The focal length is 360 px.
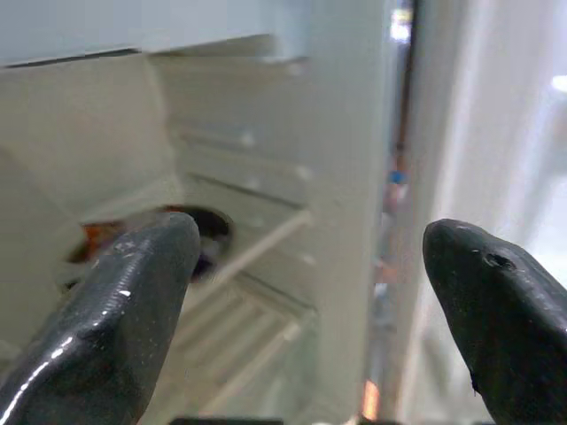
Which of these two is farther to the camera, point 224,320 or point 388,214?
point 224,320

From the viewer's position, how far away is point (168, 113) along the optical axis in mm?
506

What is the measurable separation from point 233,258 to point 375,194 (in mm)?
160

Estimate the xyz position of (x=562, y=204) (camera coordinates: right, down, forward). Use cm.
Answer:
(25.0, -0.8, 31.8)

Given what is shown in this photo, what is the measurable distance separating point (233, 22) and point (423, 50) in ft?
0.49

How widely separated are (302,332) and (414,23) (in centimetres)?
40.3

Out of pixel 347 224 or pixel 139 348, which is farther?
pixel 347 224

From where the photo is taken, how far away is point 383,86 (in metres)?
0.31

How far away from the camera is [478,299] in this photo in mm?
75

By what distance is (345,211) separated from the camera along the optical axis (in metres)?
0.41

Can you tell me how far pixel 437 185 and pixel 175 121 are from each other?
0.36 metres

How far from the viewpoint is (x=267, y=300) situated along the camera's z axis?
1.750ft

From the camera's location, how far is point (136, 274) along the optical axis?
6.5 centimetres

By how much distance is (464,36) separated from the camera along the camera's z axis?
0.26 meters

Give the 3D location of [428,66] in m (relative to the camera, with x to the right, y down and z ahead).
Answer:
(0.115, -0.118, 0.284)

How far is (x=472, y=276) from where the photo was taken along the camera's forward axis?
0.08 meters

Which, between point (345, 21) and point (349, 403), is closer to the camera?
point (345, 21)

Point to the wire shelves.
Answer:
[256, 292]
